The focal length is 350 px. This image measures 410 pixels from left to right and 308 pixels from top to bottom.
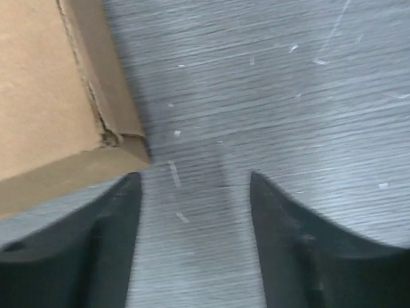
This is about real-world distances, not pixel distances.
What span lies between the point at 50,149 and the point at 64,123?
1.3 centimetres

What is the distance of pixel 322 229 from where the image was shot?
0.087 meters

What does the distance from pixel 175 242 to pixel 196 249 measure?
14 millimetres

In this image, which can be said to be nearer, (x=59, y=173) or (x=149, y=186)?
(x=59, y=173)

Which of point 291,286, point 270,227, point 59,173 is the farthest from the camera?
point 59,173

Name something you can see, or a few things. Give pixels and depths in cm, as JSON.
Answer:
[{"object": "table", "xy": [318, 53], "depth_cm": 20.7}]

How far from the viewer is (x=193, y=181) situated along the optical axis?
8.39 inches

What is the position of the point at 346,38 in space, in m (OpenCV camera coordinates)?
(0.084, -0.069, 0.206)

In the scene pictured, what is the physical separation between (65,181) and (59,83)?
62 millimetres

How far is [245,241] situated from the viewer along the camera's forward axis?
21.1cm

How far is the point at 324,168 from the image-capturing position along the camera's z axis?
207mm

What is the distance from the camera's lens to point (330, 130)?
20.7 cm

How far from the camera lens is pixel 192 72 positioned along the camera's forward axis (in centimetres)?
21.3

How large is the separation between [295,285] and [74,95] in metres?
0.123

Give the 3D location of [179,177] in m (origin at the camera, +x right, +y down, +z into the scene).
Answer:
(-0.015, 0.014, 0.214)

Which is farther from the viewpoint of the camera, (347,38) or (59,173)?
(347,38)

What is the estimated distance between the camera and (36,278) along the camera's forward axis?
2.08 inches

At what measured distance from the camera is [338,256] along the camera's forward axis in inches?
2.45
